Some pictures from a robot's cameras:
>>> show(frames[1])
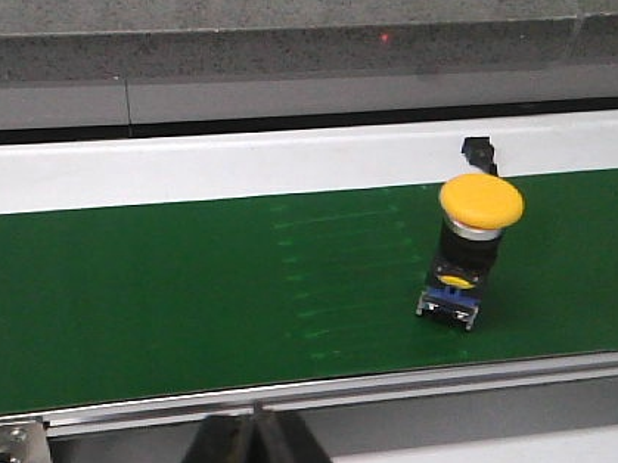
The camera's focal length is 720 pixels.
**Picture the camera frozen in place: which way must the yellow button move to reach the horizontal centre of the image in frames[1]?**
left

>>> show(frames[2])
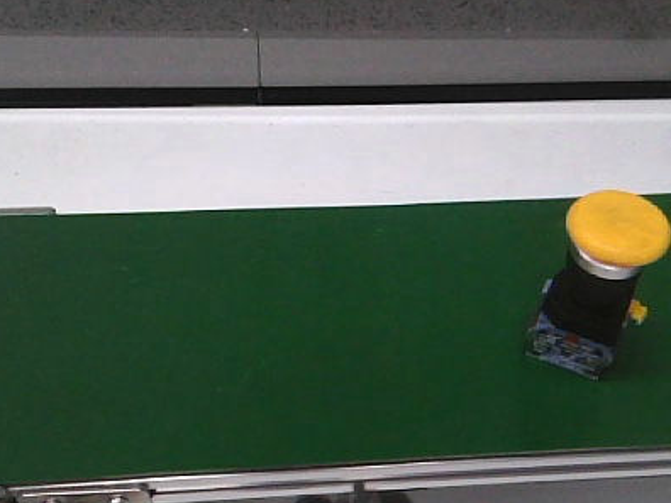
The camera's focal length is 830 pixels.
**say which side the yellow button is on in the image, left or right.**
right

